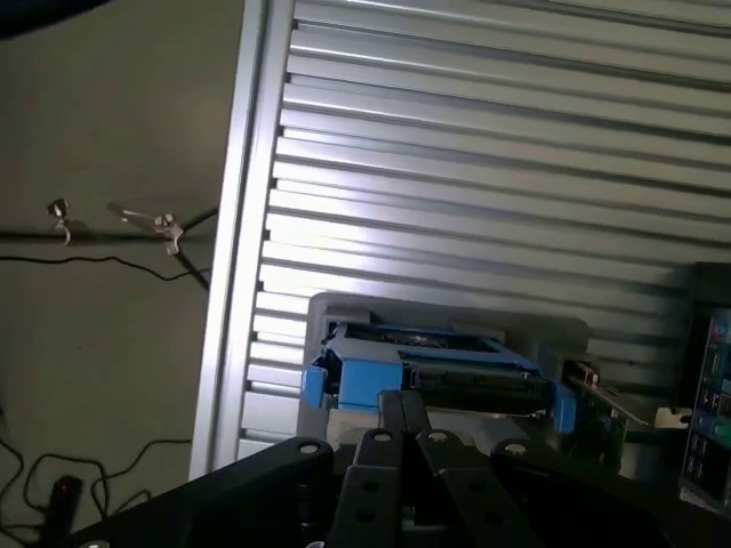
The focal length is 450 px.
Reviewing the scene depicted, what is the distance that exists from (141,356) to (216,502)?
1314 millimetres

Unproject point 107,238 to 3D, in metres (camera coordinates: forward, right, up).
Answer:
(0.647, -0.373, 0.059)

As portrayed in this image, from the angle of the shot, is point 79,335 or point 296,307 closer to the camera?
point 296,307

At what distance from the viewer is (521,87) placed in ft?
1.115

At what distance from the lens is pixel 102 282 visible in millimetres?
1243

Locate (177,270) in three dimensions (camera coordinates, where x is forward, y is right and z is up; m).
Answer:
(1.219, -0.510, 0.024)

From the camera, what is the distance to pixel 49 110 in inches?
48.49

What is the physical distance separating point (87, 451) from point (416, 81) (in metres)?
1.398

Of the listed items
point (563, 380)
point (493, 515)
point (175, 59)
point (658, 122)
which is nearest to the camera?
point (493, 515)

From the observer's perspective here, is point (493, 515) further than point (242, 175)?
No

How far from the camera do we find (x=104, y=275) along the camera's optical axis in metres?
1.241

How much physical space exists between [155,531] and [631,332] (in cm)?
37.1

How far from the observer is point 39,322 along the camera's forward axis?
4.145ft

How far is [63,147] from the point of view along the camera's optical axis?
123.7cm

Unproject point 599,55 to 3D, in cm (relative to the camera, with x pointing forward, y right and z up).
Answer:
(33.7, 17.7, 17.0)

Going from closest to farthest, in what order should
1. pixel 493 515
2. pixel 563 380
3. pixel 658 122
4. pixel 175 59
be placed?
pixel 493 515 → pixel 563 380 → pixel 658 122 → pixel 175 59

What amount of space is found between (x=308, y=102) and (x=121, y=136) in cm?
111.0

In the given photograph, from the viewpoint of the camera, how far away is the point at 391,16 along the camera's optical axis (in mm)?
339

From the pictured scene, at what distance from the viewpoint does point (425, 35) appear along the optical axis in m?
0.339

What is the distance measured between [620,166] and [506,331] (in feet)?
0.508

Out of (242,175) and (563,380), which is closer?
(563,380)

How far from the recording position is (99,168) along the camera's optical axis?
48.59 inches

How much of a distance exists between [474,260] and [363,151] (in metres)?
0.120
